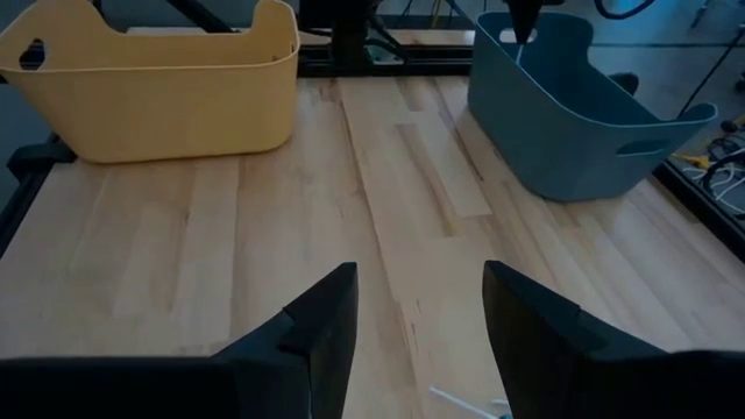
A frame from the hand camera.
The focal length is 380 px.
Because of the yellow bin at <141, 97>, which side of the frame is the safe lane, left or right? Right
Using clock directions with 12 straight ahead, is the yellow bin at <141, 97> nearer 9 o'clock or 3 o'clock for someone in front of the camera facing it? 3 o'clock
